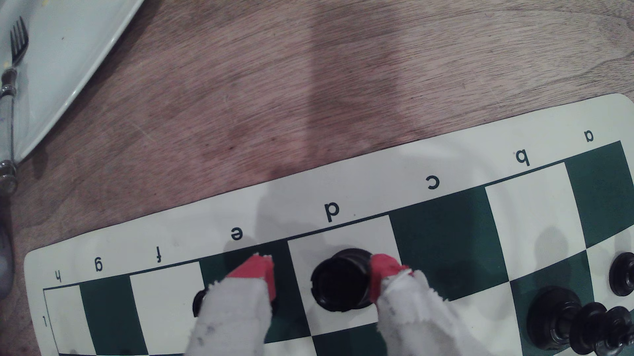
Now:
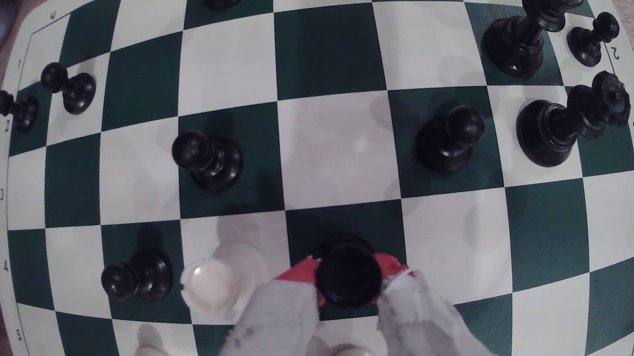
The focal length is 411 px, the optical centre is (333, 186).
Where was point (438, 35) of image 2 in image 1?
[481, 334]
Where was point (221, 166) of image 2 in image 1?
out of view
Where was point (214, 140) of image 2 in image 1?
out of view
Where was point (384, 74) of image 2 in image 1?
out of view
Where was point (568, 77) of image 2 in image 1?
hidden
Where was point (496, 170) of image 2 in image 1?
out of view
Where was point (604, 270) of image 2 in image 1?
out of view
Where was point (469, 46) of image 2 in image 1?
[511, 335]
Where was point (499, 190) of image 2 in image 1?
out of view
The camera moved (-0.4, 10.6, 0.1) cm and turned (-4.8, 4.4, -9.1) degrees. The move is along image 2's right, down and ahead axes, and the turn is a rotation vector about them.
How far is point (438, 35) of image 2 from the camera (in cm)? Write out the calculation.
Same point in image 1: (481, 334)
Lens distortion: too large to triangulate
Depth ≈ 13.7 cm
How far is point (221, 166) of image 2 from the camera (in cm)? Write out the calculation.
Same point in image 1: out of view, so can't triangulate
Depth ≈ 12.4 cm
